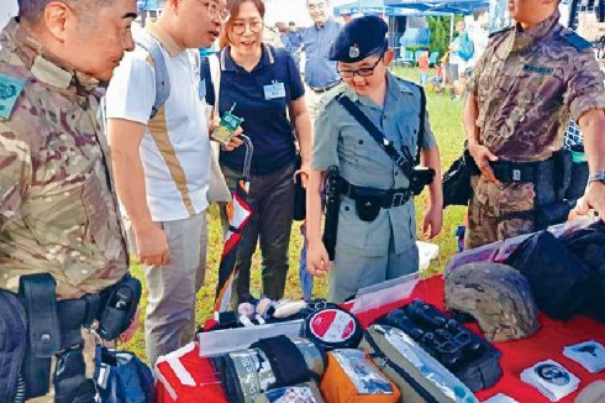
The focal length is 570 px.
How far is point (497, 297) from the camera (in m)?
1.755
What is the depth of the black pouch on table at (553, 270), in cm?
182.9
